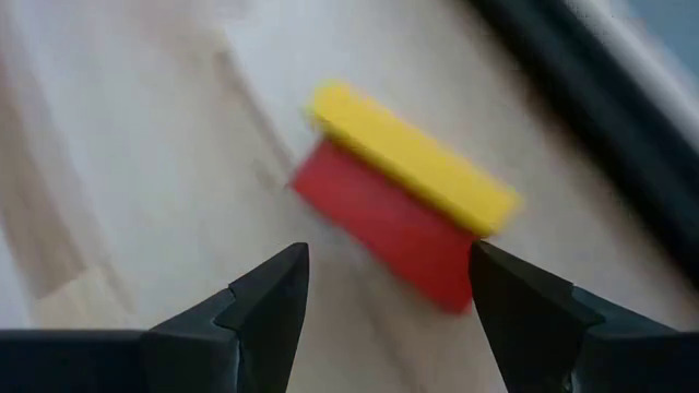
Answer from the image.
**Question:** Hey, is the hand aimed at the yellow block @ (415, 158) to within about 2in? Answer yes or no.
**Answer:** Yes.

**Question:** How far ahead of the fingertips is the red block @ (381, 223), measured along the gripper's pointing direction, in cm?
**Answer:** 1.6

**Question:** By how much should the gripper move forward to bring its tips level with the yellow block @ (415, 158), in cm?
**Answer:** 1.7

